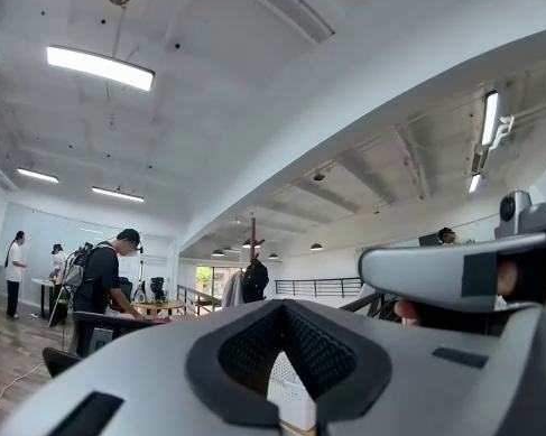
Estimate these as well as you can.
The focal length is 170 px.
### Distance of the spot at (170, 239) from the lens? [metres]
4.740 metres

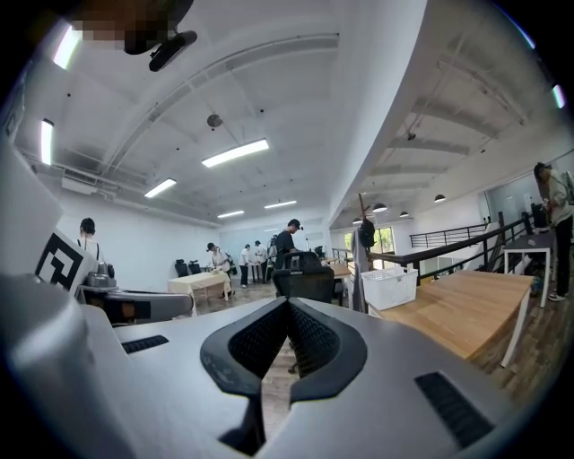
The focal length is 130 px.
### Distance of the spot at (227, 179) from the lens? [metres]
4.100 metres

